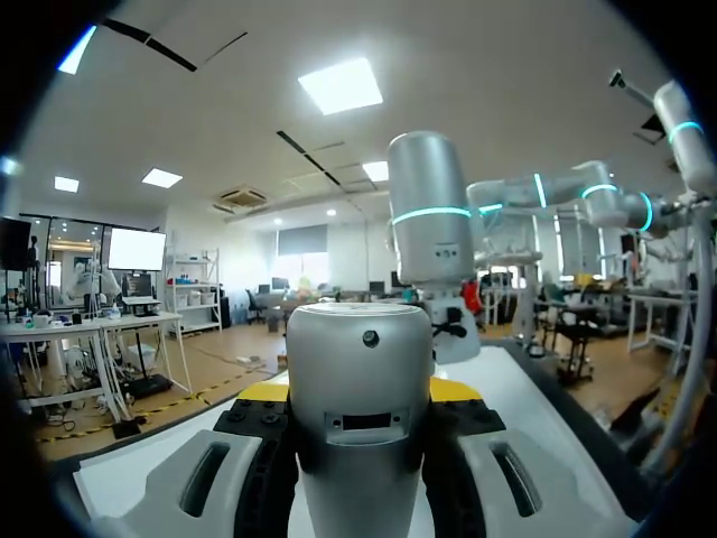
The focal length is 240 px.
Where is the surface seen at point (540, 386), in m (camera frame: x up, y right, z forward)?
(-0.231, 0.373, 0.358)

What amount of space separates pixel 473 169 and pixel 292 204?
3361 mm

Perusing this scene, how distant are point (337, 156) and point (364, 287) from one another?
283.0cm

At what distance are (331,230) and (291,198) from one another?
48.71 inches

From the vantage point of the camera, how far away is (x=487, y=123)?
1.939 meters

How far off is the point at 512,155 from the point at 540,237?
2.445m

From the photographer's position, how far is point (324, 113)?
186.2cm

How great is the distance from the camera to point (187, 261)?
374.3 centimetres

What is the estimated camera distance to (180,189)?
298.9 centimetres

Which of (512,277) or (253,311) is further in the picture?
(253,311)

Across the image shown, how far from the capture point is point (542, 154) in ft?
7.291

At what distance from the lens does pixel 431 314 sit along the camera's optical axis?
9.63 inches

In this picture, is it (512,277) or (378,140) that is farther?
(512,277)

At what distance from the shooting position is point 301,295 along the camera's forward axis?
7.864 feet

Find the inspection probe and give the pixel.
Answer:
(359, 409)

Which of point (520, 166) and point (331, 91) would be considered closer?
point (331, 91)

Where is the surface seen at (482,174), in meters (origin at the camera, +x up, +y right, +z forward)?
(1.621, 1.874, 3.176)

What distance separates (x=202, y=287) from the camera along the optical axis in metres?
4.218
